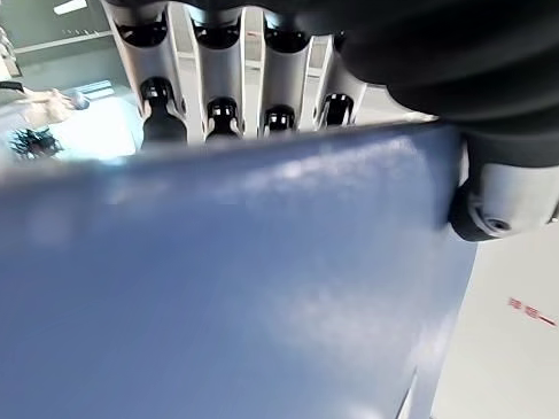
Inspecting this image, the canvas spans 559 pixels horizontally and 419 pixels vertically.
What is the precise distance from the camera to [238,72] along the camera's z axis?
0.134 metres

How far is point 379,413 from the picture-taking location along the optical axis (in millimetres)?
118

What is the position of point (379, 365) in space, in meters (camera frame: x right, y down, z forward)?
(0.029, 0.045, 0.107)

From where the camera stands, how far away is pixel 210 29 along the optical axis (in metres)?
0.105

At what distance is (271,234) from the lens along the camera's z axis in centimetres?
6.8

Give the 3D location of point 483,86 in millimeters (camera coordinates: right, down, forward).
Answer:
(35, -21, 65)

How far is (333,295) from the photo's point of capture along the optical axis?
0.084m

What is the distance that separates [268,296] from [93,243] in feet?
0.116

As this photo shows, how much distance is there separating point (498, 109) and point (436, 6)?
0.023 meters

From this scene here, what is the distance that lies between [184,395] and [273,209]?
1.48 inches

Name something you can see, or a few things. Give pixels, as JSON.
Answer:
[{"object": "folder", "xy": [165, 289]}]

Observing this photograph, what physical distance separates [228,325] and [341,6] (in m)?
0.061

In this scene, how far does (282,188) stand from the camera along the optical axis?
0.214ft

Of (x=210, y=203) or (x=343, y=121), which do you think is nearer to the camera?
(x=210, y=203)

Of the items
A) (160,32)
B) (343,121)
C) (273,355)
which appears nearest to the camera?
(273,355)

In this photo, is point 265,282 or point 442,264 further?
point 442,264

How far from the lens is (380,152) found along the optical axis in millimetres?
78

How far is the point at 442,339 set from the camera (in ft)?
0.433
